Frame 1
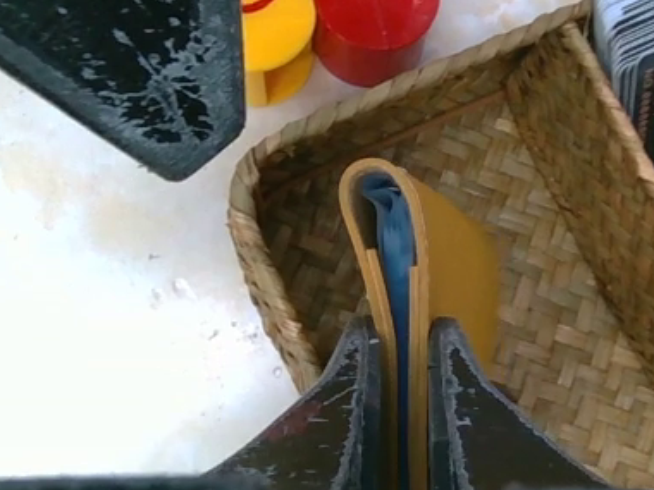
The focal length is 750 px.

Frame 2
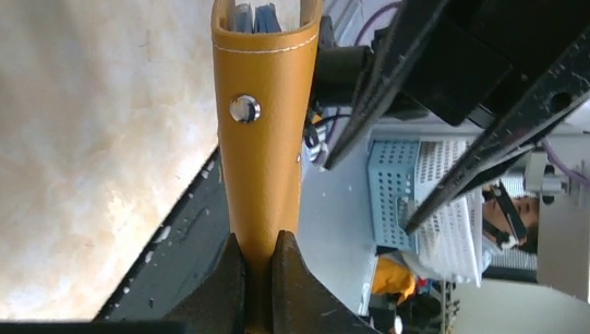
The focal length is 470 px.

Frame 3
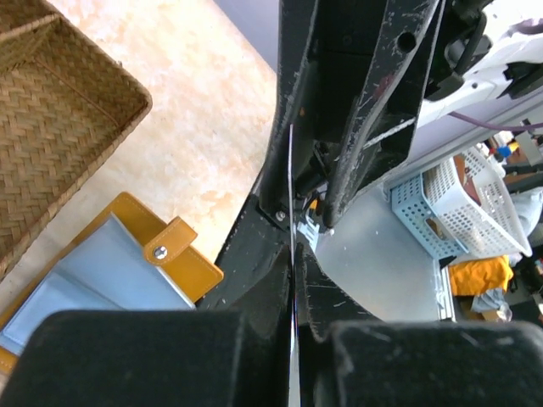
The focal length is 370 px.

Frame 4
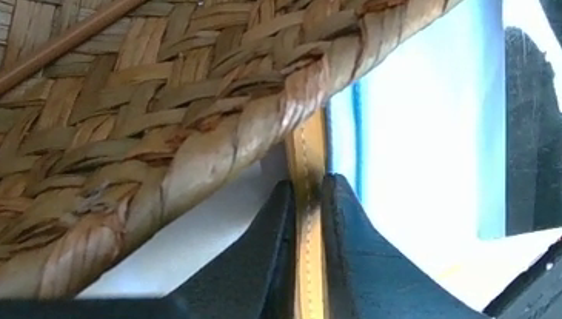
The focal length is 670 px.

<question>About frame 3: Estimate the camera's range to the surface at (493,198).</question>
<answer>955 mm</answer>
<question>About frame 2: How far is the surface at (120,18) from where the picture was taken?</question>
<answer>230 mm</answer>
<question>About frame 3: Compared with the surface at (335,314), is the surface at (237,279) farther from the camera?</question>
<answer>yes</answer>
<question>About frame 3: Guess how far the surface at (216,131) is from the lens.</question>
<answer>507 mm</answer>
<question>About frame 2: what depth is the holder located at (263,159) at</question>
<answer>107 mm</answer>
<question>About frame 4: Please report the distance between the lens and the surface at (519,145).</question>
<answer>183 mm</answer>
